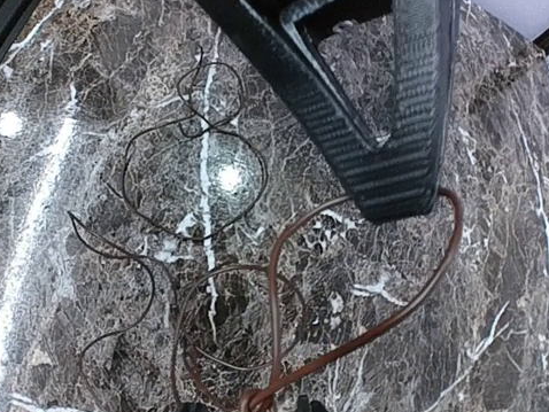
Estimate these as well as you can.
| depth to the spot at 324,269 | 30.5 cm |
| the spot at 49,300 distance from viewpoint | 23.6 cm |
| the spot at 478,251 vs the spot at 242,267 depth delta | 7.5 cm |
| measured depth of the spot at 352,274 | 31.0 cm |
